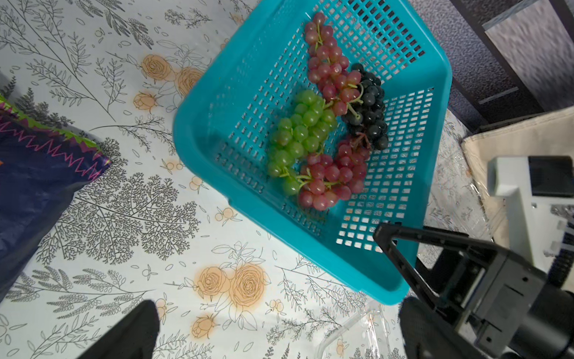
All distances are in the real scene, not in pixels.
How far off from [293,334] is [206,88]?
270 millimetres

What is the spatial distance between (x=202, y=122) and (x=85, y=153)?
104mm

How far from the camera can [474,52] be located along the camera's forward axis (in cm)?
49.7

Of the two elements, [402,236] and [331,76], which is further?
[331,76]

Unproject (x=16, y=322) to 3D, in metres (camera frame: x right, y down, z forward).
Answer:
(-0.204, 0.100, 0.183)

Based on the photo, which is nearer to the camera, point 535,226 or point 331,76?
point 535,226

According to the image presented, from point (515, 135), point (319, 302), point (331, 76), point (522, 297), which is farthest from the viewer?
point (515, 135)

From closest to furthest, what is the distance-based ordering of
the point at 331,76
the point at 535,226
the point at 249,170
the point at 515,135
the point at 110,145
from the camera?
1. the point at 535,226
2. the point at 110,145
3. the point at 249,170
4. the point at 331,76
5. the point at 515,135

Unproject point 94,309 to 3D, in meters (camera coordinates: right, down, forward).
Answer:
(-0.162, 0.102, 0.208)

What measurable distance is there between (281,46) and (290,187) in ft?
0.604

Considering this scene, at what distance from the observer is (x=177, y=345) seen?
0.776ft

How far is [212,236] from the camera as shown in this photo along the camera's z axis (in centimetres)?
26.6

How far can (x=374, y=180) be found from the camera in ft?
1.162

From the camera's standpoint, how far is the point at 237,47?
7.77 inches

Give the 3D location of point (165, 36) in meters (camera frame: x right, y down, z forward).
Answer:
(-0.135, -0.150, 0.266)

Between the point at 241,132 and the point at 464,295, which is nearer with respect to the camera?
the point at 464,295

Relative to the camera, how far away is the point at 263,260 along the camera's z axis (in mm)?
294

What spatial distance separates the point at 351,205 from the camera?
0.352 meters

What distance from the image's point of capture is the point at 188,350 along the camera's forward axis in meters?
0.241

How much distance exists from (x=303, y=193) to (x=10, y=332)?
0.278m

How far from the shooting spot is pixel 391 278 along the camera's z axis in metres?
0.251

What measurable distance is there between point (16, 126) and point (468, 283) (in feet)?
1.099

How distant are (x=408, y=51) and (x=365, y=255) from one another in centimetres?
29.0
